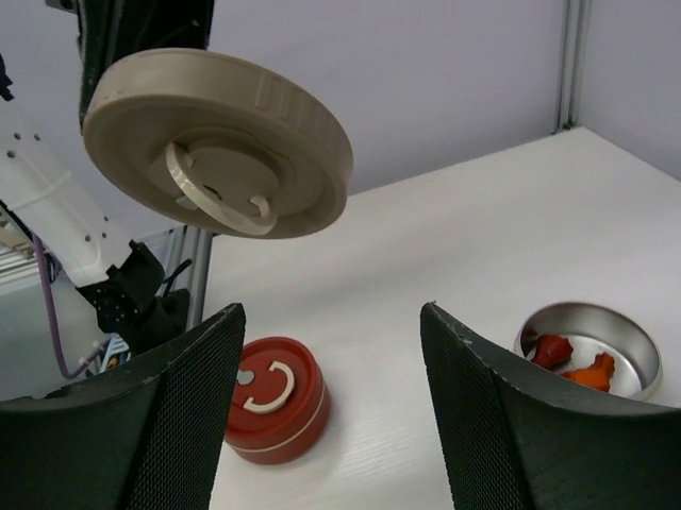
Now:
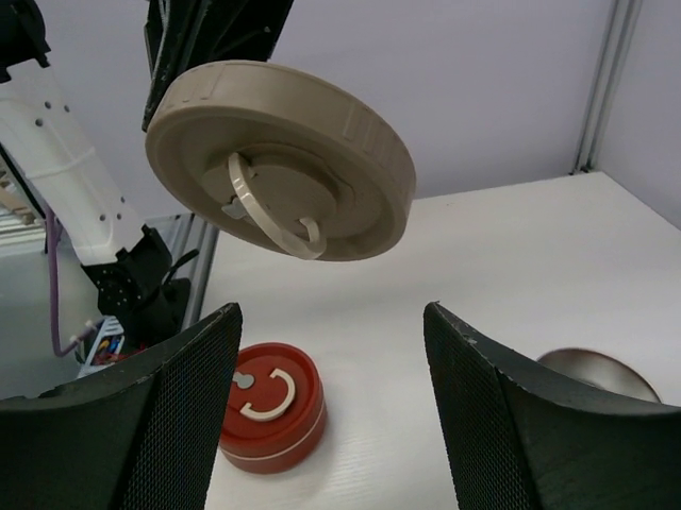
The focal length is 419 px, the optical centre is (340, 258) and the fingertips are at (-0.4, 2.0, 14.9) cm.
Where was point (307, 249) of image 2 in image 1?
[253, 223]
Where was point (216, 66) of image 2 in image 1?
[130, 59]
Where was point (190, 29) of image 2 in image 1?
[109, 31]
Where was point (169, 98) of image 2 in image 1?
[94, 98]
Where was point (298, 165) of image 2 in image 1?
[231, 144]
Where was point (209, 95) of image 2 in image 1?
[125, 87]
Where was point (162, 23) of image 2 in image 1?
[83, 31]
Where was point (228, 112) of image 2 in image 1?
[146, 101]
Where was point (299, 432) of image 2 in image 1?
[301, 421]
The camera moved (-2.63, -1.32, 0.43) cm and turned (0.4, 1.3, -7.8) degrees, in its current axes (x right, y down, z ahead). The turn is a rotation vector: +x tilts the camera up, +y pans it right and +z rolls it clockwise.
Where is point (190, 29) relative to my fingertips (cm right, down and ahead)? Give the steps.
Match in image 1: (109, 31)
Lens distortion: small
With the camera's turn undone = (109, 31) rotated by (-0.4, -1.3, 7.8) degrees = (131, 2)
Disparity in x = 131 − 190 = -59 px
Pixels from centre = 131 − 340 = -209 px
Depth = (focal length × move right − pixels from centre × move ahead) ÷ disparity = (419 × (-2.63) − (-209) × 0.43) ÷ (-59) = (-1101.97 − (-89.87)) ÷ (-59) = -1012.1 ÷ (-59) = 17.2 cm
Right of the camera ≈ -6.2 cm
Down from the camera ≈ -9.6 cm
Offset = (right, down, depth) − fingertips = (-6.2, -9.6, 17.2) − (-0.4, 2.0, 14.9) = (-5.8, -11.6, 2.3) cm
Between the fingers? no
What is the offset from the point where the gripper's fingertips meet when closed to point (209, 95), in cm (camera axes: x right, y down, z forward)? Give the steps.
Match in image 1: (125, 87)
Lens distortion: small
With the camera's turn undone = (125, 87) rotated by (-0.4, -1.3, 7.8) degrees = (139, 60)
Disparity in x = 139 − 209 = -70 px
Pixels from centre = 139 − 340 = -201 px
Depth = (focal length × move right − pixels from centre × move ahead) ÷ disparity = (419 × (-2.63) − (-201) × 0.43) ÷ (-70) = (-1101.97 − (-86.43)) ÷ (-70) = -1015.54 ÷ (-70) = 14.5 cm
Right of the camera = (x − centre x) × depth ÷ focal length = (209 − 340) × 14.5 ÷ 419 = -4.5 cm
Down from the camera = (y − centre y) × depth ÷ focal length = (95 − 258) × 14.5 ÷ 419 = -5.6 cm
Offset = (right, down, depth) − fingertips = (-4.5, -5.6, 14.5) − (-0.4, 2.0, 14.9) = (-4.1, -7.6, -0.4) cm
Between the fingers? no
